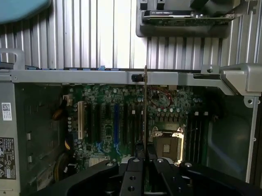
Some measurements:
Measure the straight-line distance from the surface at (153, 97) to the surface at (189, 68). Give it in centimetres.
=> 10.6 cm
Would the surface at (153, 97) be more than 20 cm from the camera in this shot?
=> Yes
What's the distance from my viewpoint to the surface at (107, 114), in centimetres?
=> 36.9 cm
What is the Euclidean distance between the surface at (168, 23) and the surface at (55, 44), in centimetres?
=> 25.7 cm
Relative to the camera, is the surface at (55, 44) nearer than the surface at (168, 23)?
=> No
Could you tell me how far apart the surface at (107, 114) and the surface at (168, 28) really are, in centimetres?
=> 23.5 cm
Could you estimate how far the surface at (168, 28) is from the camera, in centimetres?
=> 35.1 cm
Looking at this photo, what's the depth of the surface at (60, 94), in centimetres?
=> 35.4 cm
